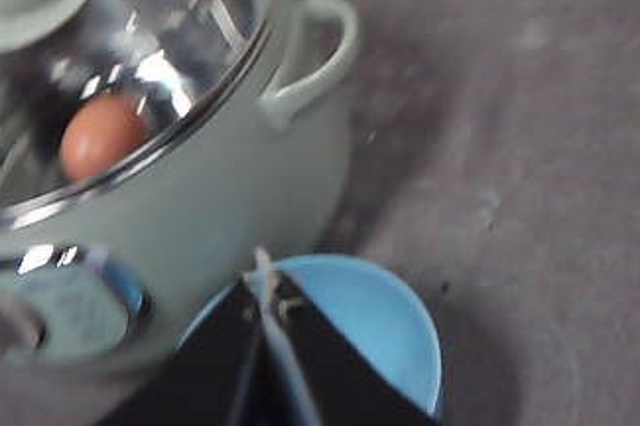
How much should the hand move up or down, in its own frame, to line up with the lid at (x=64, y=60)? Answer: Down: 8.0 cm
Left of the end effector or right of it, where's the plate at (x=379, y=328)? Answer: Right
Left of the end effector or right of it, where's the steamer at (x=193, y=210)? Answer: Left
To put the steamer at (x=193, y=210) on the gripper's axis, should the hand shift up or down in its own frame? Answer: Down
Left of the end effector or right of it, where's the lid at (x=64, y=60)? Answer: Left
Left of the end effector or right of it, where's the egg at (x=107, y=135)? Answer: Left
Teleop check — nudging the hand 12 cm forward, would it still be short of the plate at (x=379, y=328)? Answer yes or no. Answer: Yes
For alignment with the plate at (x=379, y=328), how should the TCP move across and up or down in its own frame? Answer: Right: 5.1 cm and down: 15.3 cm
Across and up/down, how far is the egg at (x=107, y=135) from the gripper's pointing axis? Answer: Left: 8.3 cm and down: 10.3 cm
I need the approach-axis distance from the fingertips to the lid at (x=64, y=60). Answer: Around 38.4 cm
